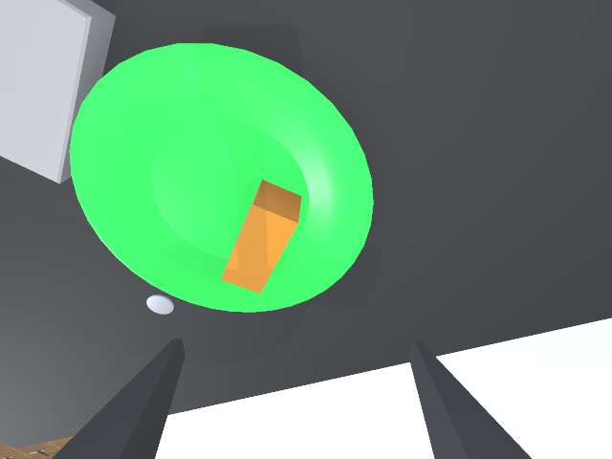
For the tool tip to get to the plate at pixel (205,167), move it sixty-six millimetres left, twenty-seven millimetres up and one hundred twenty-eight millimetres forward.
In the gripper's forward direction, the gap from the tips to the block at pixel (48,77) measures one hundred eight millimetres.
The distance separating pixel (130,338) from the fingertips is two hundred ninety-three millimetres.
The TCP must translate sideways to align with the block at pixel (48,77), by one hundred thirty-six millimetres left.
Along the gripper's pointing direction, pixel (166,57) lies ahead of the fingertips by one hundred eight millimetres.
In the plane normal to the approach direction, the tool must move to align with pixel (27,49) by one hundred forty-one millimetres left and one hundred millimetres up.
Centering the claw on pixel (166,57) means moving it seventy millimetres left and ninety-six millimetres up.
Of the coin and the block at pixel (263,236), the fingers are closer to the block.
